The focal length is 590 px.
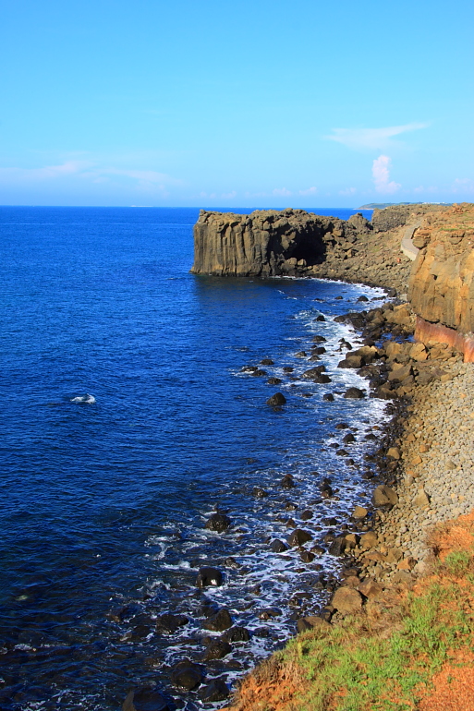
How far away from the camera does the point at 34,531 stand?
90.6 feet

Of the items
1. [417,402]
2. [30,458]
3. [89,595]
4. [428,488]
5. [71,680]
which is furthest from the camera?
[417,402]

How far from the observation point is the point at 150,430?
39.0 meters

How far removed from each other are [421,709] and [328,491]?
608 inches

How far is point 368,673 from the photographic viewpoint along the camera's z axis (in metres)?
17.0

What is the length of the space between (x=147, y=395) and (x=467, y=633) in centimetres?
3144

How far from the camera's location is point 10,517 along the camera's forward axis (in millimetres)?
28484

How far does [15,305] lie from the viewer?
259 feet

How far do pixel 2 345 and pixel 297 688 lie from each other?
4926 cm

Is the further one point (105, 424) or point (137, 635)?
point (105, 424)

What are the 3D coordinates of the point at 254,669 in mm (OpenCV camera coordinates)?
(567, 10156, 19109)

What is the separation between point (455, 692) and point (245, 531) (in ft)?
43.5

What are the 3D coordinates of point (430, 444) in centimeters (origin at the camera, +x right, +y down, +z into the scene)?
(1105, 510, 3388)

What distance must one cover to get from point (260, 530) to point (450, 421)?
1459 cm

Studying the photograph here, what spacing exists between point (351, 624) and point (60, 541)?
542 inches

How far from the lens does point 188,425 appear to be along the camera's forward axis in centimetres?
4000

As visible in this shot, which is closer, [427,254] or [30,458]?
[30,458]

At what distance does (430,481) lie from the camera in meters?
29.6

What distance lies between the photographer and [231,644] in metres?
21.1

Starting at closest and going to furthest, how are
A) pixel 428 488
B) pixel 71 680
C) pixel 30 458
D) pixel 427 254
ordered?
pixel 71 680 < pixel 428 488 < pixel 30 458 < pixel 427 254

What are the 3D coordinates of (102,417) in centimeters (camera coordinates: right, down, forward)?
(-929, 430, 4078)

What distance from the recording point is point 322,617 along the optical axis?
71.5 feet

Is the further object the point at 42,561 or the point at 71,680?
the point at 42,561
